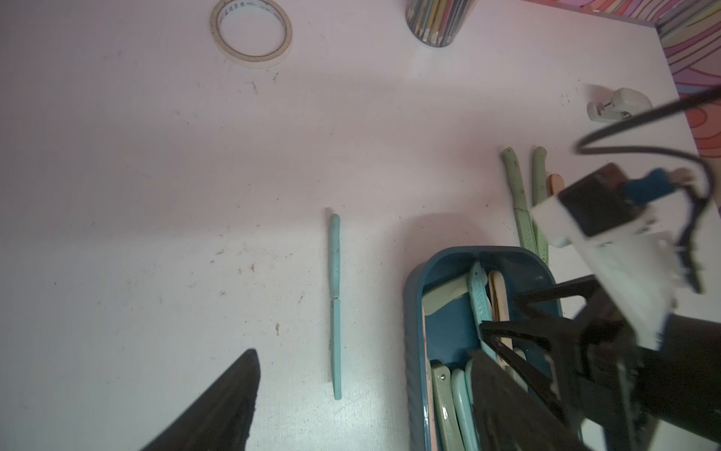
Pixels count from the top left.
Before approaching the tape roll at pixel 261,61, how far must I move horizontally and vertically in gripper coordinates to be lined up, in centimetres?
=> In the tool frame, pointing the fingers straight at the tape roll at pixel 261,61 calls for a shift of 11.8 centimetres left and 11.1 centimetres up.
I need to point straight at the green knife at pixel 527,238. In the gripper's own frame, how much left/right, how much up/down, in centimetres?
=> Move the gripper 22.3 centimetres right and 8.5 centimetres down.
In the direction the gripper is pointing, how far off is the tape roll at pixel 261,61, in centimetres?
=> 28.2 centimetres more.
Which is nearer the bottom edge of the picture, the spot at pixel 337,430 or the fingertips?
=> The spot at pixel 337,430 is nearer the bottom of the picture than the fingertips.
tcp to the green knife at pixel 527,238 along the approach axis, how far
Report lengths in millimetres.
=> About 231 millimetres, forward only.
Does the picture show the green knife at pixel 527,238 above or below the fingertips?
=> The green knife at pixel 527,238 appears above the fingertips in the picture.
